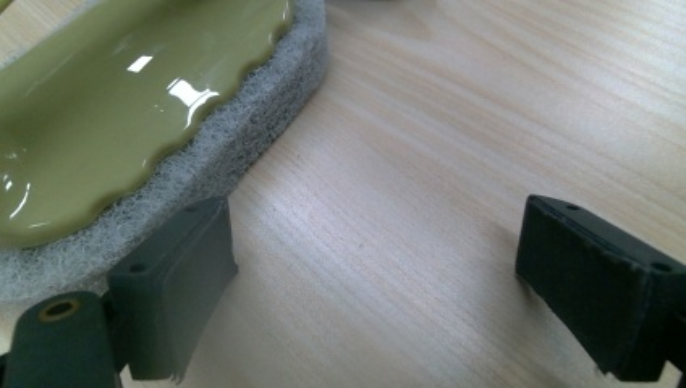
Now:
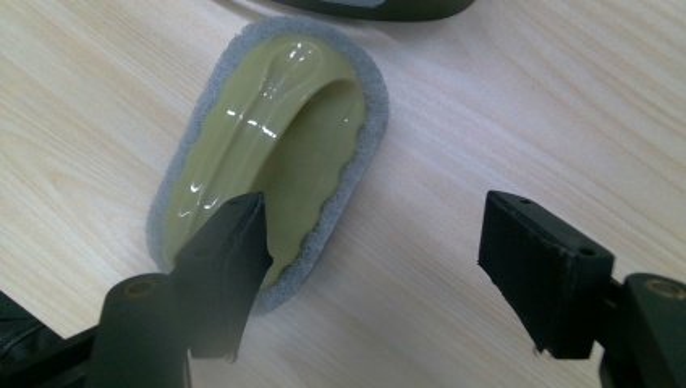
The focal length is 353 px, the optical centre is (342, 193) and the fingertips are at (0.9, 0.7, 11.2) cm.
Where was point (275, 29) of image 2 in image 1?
out of view
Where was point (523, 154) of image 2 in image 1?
[504, 121]
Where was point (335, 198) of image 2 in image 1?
[226, 107]
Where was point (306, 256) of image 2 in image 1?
[155, 188]
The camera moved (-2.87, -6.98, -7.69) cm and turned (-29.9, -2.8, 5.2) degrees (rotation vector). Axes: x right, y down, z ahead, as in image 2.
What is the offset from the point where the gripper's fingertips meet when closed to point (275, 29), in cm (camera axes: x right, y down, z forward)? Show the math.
In image 1: out of view, so can't triangulate
Depth by eye ≈ 14.8 cm
Right of the camera = (x − centre x) × depth ÷ focal length = (275 − 342) × 14.8 ÷ 353 = -2.8 cm
Down from the camera = (y − centre y) × depth ÷ focal length = (29 − 193) × 14.8 ÷ 353 = -6.9 cm
From the fingertips = (right, down, depth) − fingertips = (-2.8, -6.9, 14.8) − (0.9, 0.7, 11.2) = (-3.7, -7.6, 3.6) cm
Would the fingertips close on that exact spot? no
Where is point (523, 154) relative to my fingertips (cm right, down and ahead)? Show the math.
In image 1: (504, 121)
Lens distortion: small
Without the rotation = (504, 121) rotated by (29.9, 2.8, -5.2) degrees = (564, -149)
Shift in y = -149 − 154 = -303 px
Pixels from centre = -149 − 193 = -342 px
Depth = (focal length × move down − pixels from centre × move ahead) ÷ shift = (353 × (-6.98) − (-342) × (-7.69)) ÷ (-303) = (-2463.94 − 2629.98) ÷ (-303) = -5093.92 ÷ (-303) = 16.8 cm
Right of the camera = (x − centre x) × depth ÷ focal length = (523 − 342) × 16.8 ÷ 353 = 8.6 cm
Down from the camera = (y − centre y) × depth ÷ focal length = (154 − 193) × 16.8 ÷ 353 = -1.9 cm
From the fingertips = (right, down, depth) − fingertips = (8.6, -1.9, 16.8) − (0.9, 0.7, 11.2) = (7.7, -2.6, 5.6) cm
Would the fingertips close on that exact spot? no
